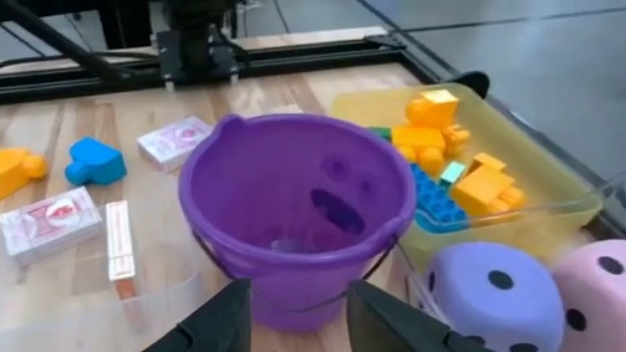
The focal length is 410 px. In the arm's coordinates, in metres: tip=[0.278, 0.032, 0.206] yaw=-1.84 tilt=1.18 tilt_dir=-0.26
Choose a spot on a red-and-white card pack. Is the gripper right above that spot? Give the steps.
Red-and-white card pack: at (47, 225)
Going straight down, the gripper lands: below the picture
Offset right in the picture ≈ -0.235 m
Offset up in the picture ≈ 0.234 m
Picture right, in the arm's axes = (cos(yaw), sin(yaw)) = (cos(-1.84), sin(-1.84)) = (-0.266, -0.964)
Picture up, in the arm's axes = (-sin(yaw), cos(yaw)) = (0.964, -0.266)
Move = offset right × picture right + offset up × picture up = -0.235 × (-0.266, -0.964) + 0.234 × (0.964, -0.266) = (0.288, 0.164) m
Target = tip + move = (0.278, 0.032) + (0.288, 0.164) = (0.566, 0.196) m
Distance to move = √(0.288² + 0.164²) = 0.331 m
Lined up (within 0.02 m)? 0.331 ≥ 0.02, so no
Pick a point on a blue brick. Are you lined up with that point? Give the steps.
Blue brick: at (438, 205)
Going straight down, the gripper lands: below the picture
Offset right in the picture ≈ 0.159 m
Offset up in the picture ≈ 0.236 m
Picture right, in the arm's axes = (cos(yaw), sin(yaw)) = (cos(-1.84), sin(-1.84)) = (-0.266, -0.964)
Picture up, in the arm's axes = (-sin(yaw), cos(yaw)) = (0.964, -0.266)
Move = offset right × picture right + offset up × picture up = 0.159 × (-0.266, -0.964) + 0.236 × (0.964, -0.266) = (0.185, -0.216) m
Target = tip + move = (0.278, 0.032) + (0.185, -0.216) = (0.463, -0.184) m
Distance to move = √(0.185² + (-0.216)²) = 0.284 m
Lined up (within 0.02 m)? 0.284 ≥ 0.02, so no
